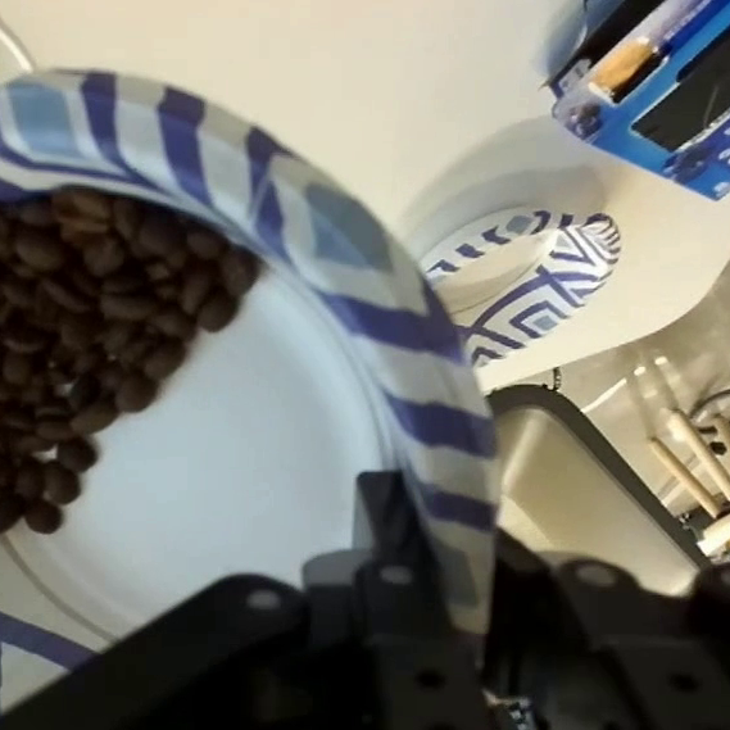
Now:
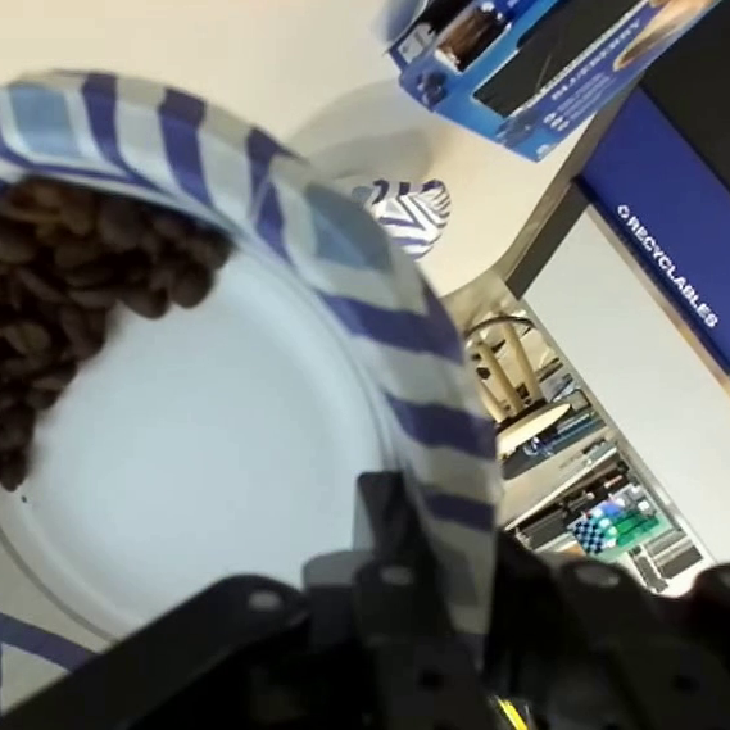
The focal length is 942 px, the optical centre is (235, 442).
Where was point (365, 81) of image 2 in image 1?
[529, 115]
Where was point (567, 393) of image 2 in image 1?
out of view
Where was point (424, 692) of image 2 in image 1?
on the gripper
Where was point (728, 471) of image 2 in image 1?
out of view
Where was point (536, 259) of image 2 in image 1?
out of view
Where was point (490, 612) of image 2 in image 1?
on the gripper
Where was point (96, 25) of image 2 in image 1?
[259, 56]
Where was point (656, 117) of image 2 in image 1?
out of view
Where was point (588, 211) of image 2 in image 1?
out of view
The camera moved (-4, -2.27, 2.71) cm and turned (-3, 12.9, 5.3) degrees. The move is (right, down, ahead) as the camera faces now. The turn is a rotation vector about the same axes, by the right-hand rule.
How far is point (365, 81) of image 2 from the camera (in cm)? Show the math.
In image 1: (529, 115)
Lens distortion: small
Without the rotation = (529, 115) rotated by (3, -12.9, -5.3) degrees = (279, 57)
Parallax in x = 279 - 365 = -86 px
Pixels from centre = 279 - 235 = 44 px
Depth = (focal length * move right - pixels from centre * move ahead) / parallax = (942 * (-4) - 44 * 2.71) / (-86) = (-3768 - 119.24) / (-86) = -3887.24 / (-86) = 45.2 cm
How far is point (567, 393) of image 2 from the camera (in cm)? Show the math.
In image 1: out of view, so can't triangulate
Depth: about 385.0 cm
